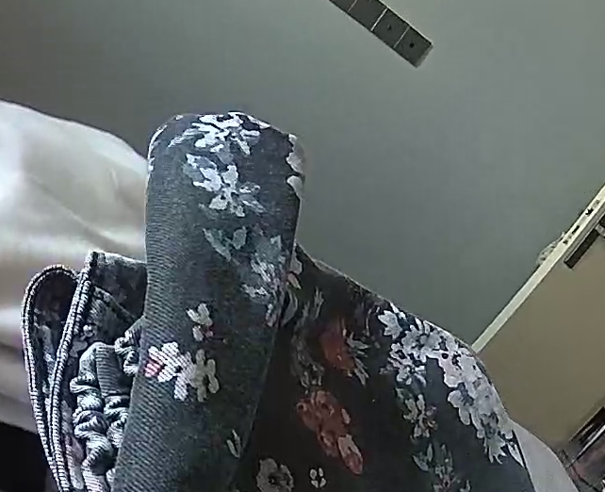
distance from camera to point [500, 53]:
2.00 m
deeper object, point [105, 418] vs point [409, 294]:
Point [409, 294]
3D distance between point [120, 132] and point [415, 258]:
0.96 m
